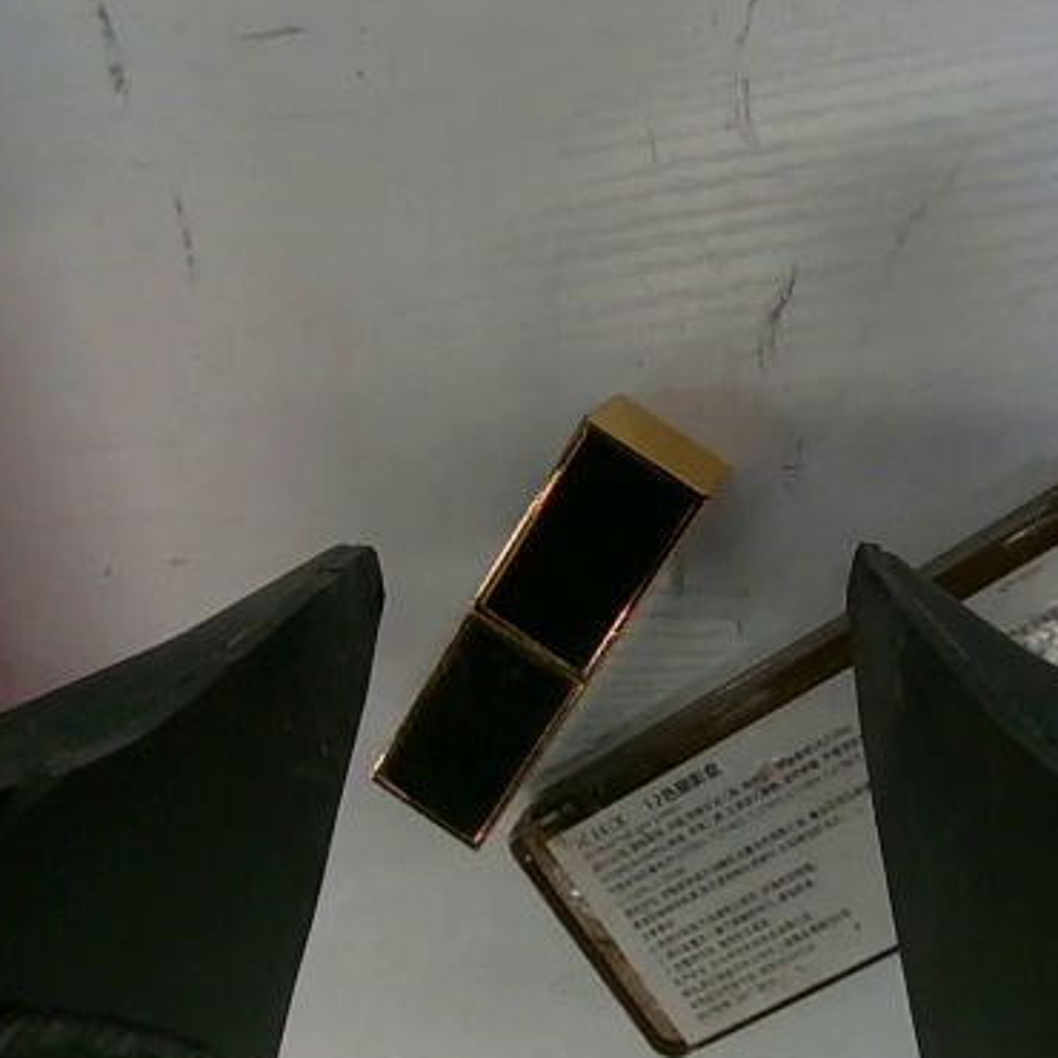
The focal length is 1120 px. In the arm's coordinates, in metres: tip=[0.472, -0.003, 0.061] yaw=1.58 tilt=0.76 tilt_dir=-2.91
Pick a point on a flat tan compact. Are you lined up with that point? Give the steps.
Flat tan compact: pixel (730, 873)
Spot straight below the gripper: (646, 543)
Offset right in the picture ≈ 0.011 m
Offset up in the picture ≈ -0.059 m
Picture right, in the arm's axes = (cos(yaw), sin(yaw)) = (cos(1.58), sin(1.58)) = (-0.009, 1.000)
Picture up, in the arm's axes = (-sin(yaw), cos(yaw)) = (-1.000, -0.009)
Move = offset right · picture right + offset up · picture up = 0.011 · (-0.009, 1.000) + (-0.059) · (-1.000, -0.009) = (0.059, 0.012) m
New position = tip + move = (0.472, -0.003) + (0.059, 0.012) = (0.531, 0.009) m
Distance to move = √(0.059² + 0.012²) = 0.060 m
Lined up (within 0.02 m)? 0.060 ≥ 0.02, so no
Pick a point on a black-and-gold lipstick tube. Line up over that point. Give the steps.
Black-and-gold lipstick tube: pixel (550, 619)
Spot straight below the gripper: (646, 543)
Offset right in the picture ≈ -0.016 m
Offset up in the picture ≈ -0.013 m
Picture right, in the arm's axes = (cos(yaw), sin(yaw)) = (cos(1.58), sin(1.58)) = (-0.009, 1.000)
Picture up, in the arm's axes = (-sin(yaw), cos(yaw)) = (-1.000, -0.009)
Move = offset right · picture right + offset up · picture up = -0.016 · (-0.009, 1.000) + (-0.013) · (-1.000, -0.009) = (0.013, -0.016) m
New position = tip + move = (0.472, -0.003) + (0.013, -0.016) = (0.485, -0.019) m
Distance to move = √(0.013² + (-0.016)²) = 0.021 m
Already lined up (within 0.02 m)? 0.021 ≥ 0.02, so no
